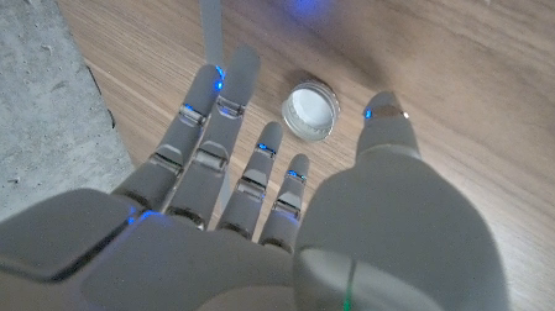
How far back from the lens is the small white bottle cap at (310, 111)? 0.188m
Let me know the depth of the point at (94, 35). 0.304m
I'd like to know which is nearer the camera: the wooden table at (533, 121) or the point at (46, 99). the wooden table at (533, 121)
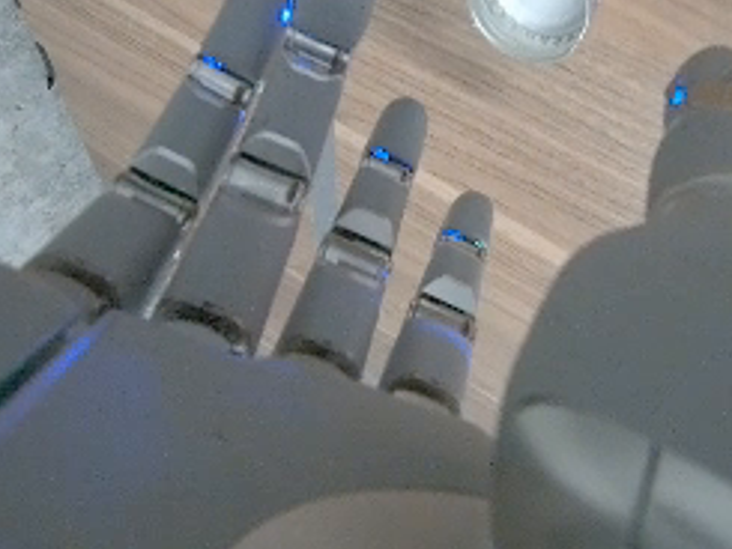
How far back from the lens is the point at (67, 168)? 0.526m
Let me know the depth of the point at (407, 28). 0.234m
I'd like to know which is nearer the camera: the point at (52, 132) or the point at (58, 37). the point at (58, 37)
